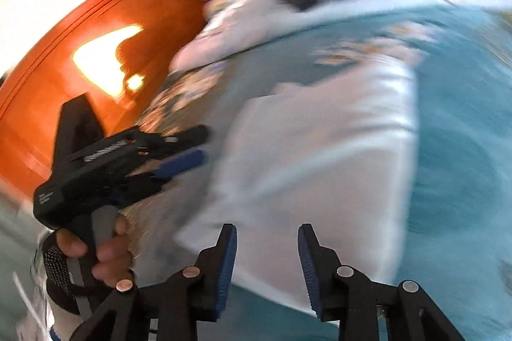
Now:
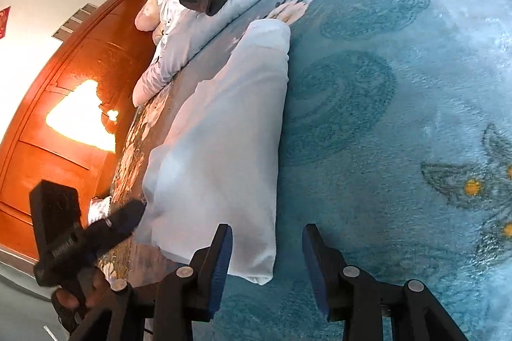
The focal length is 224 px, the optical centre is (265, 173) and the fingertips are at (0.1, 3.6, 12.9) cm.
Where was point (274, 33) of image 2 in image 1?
[406, 81]
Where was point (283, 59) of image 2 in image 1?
[412, 113]
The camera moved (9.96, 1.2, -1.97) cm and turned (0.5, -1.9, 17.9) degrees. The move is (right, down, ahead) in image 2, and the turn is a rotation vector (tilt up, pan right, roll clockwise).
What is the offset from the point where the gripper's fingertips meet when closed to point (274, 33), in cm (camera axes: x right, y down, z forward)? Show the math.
In image 1: (406, 81)
Lens distortion: too large to triangulate
Depth by eye ≈ 19.6 cm
Right of the camera ≈ 0.9 cm
Down from the camera ≈ -14.4 cm
Offset = (right, down, depth) − fingertips = (0.9, -14.4, 19.6) − (0.1, 3.6, 12.9) = (0.8, -18.0, 6.7) cm
Between the fingers? no
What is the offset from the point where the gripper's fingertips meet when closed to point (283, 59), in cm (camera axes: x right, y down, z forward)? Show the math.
In image 1: (412, 113)
Lens distortion: too large to triangulate
Depth by eye ≈ 19.0 cm
Right of the camera ≈ 1.6 cm
Down from the camera ≈ -10.8 cm
Offset = (right, down, depth) − fingertips = (1.6, -10.8, 19.0) − (0.1, 3.6, 12.9) = (1.5, -14.4, 6.1) cm
Between the fingers? no
